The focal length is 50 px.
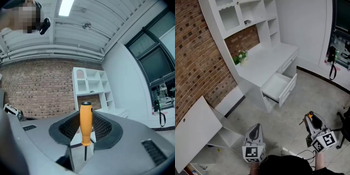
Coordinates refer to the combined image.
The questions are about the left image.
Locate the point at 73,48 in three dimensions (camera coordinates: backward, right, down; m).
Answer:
(-1.183, -0.367, -1.083)

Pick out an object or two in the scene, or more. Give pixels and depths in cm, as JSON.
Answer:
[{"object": "orange-handled screwdriver", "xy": [85, 123], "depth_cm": 9.7}]

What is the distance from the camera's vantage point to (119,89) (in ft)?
4.583

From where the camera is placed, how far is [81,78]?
3.648 ft

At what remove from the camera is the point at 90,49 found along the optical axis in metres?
1.687

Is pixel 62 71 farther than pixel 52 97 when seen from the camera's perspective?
Yes

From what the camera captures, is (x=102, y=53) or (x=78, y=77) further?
(x=102, y=53)

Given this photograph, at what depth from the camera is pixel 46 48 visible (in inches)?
38.51

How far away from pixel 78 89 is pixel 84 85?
0.524 ft

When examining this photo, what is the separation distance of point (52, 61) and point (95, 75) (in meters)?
1.354

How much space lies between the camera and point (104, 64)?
1.897 metres

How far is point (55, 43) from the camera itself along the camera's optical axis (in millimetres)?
1150

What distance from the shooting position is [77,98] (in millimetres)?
1263

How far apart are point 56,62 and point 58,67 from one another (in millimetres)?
217

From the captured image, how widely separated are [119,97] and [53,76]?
195.7 centimetres

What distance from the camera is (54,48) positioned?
106.6 cm

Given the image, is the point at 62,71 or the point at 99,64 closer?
the point at 62,71

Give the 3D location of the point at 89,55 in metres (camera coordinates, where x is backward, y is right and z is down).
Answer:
(-1.544, 0.076, -1.045)
